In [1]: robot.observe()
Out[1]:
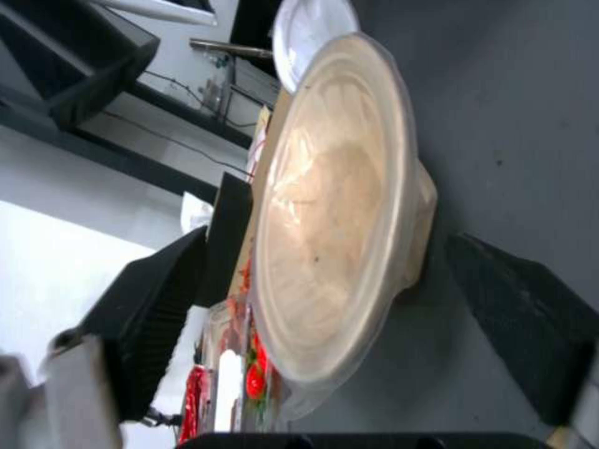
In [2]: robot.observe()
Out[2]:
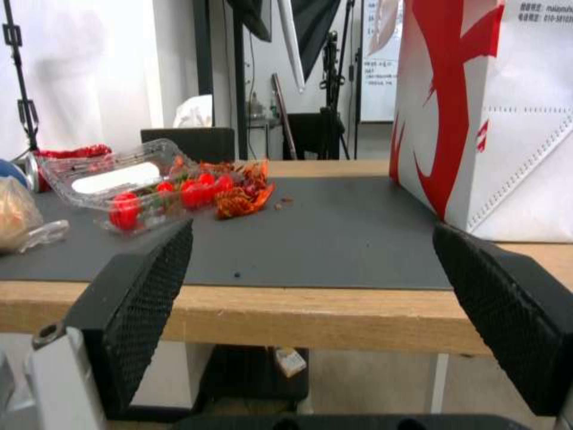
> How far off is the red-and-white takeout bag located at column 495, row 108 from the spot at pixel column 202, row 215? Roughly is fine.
Roughly 33 centimeters.
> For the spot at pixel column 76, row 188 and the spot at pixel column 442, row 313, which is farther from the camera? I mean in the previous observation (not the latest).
The spot at pixel column 76, row 188.
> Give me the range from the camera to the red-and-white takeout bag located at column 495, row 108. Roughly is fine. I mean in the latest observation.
Roughly 26 centimeters.
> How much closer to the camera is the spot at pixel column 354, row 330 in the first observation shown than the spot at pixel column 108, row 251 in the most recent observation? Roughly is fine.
17 centimeters.
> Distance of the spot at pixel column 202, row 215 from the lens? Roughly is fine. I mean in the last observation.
Roughly 38 centimeters.
